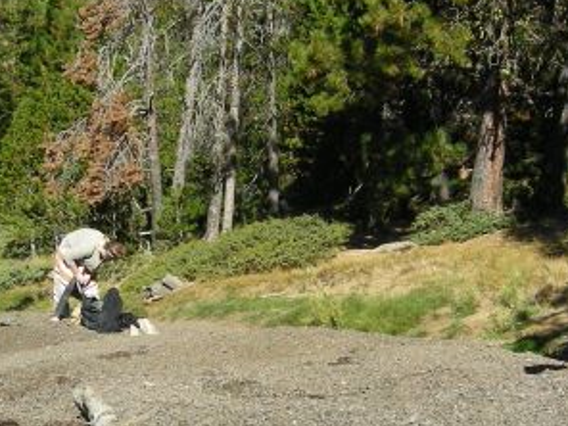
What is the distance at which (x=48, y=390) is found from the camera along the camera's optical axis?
1366 cm

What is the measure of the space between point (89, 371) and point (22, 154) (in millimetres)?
22609

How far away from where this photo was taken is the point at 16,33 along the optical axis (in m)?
39.0

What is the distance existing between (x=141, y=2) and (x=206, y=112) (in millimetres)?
3790

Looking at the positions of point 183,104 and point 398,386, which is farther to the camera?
point 183,104

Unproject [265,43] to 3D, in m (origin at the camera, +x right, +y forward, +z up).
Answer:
(-0.42, 30.41, 3.73)

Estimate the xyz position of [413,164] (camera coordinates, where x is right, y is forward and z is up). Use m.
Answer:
(2.61, 28.07, 0.98)

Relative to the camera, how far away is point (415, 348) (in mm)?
14388

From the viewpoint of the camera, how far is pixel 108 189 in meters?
31.5

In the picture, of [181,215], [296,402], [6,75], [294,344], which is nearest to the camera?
[296,402]

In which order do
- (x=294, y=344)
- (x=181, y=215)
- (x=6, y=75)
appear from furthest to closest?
(x=6, y=75) → (x=181, y=215) → (x=294, y=344)

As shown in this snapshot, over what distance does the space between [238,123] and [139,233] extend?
4736mm

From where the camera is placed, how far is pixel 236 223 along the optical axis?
32029 mm

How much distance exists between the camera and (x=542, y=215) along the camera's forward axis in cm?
2523

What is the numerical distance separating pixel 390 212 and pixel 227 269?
5.42m

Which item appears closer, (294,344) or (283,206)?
(294,344)

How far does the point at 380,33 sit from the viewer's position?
24.9 m

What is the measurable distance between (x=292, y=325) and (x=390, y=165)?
913 centimetres

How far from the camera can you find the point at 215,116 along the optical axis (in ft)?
95.7

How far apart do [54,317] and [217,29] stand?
11723 millimetres

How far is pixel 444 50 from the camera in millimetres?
23832

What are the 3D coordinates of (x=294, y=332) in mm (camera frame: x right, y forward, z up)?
(124, 16616, -1465)
